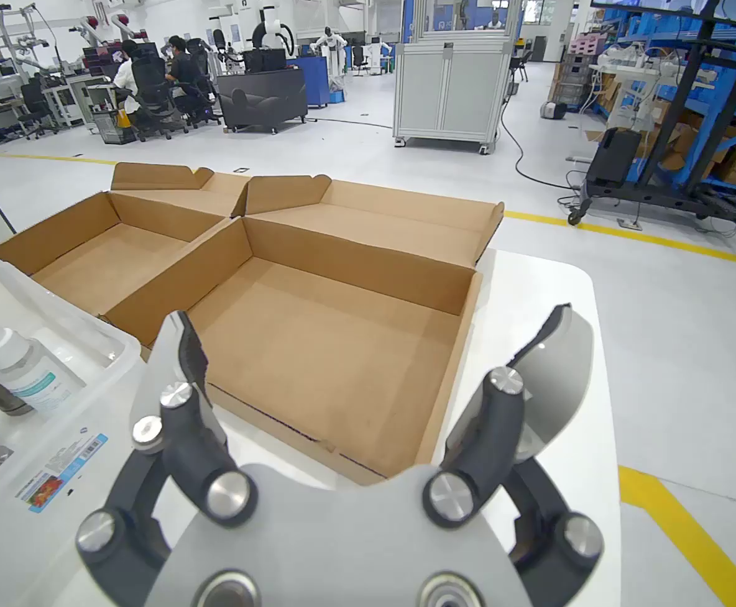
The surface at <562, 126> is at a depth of 342 centimeters.
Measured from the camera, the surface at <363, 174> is 237 centimeters away.
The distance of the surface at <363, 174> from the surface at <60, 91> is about 571 centimeters.
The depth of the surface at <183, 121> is 375 centimeters.
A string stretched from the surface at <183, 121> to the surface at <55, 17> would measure 384 centimeters.
